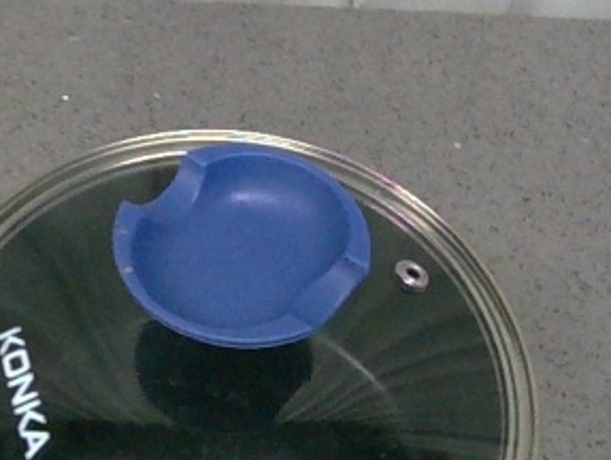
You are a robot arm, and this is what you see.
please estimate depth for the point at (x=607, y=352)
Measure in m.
0.368 m
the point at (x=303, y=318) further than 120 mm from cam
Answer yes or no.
Yes
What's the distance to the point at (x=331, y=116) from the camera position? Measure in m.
0.447 m
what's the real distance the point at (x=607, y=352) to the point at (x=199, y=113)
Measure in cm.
22.3 cm
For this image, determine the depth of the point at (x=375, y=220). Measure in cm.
27.4 cm
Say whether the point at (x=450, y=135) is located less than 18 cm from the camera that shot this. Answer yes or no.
No
